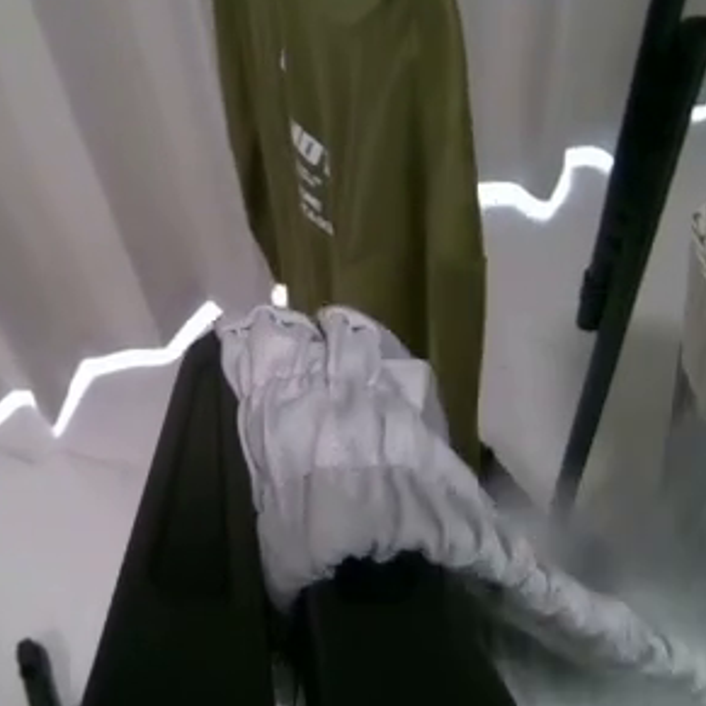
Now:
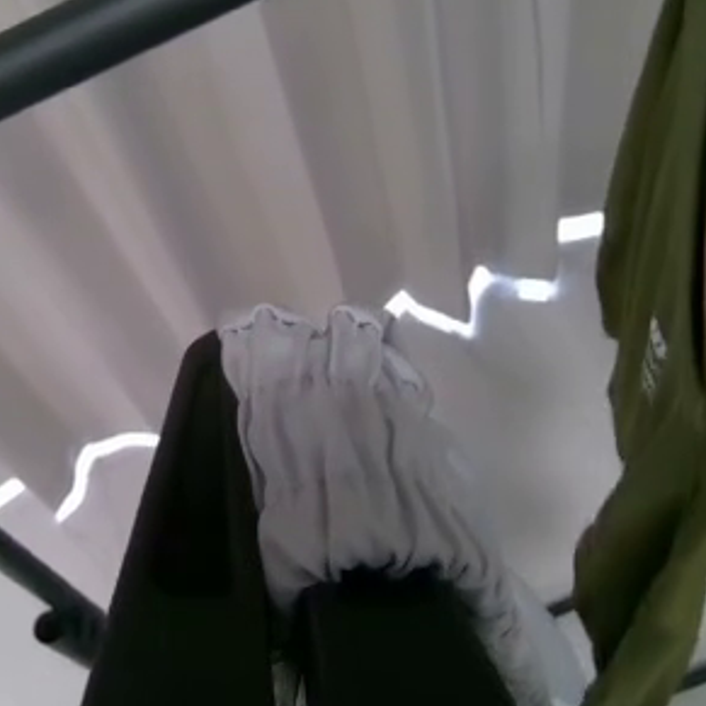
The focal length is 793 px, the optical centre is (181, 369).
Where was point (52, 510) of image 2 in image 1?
out of view
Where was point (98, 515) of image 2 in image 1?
out of view
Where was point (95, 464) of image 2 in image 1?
out of view
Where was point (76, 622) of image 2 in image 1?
out of view
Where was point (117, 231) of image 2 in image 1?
out of view
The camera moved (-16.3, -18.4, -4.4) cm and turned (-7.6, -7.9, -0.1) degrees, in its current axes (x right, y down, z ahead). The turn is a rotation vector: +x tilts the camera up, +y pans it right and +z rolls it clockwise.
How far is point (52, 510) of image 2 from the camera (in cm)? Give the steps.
Same point in image 1: out of view, so can't triangulate
Estimated depth ≈ 148.4 cm
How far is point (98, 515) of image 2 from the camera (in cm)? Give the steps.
Same point in image 1: out of view, so can't triangulate
Estimated depth ≈ 145.0 cm
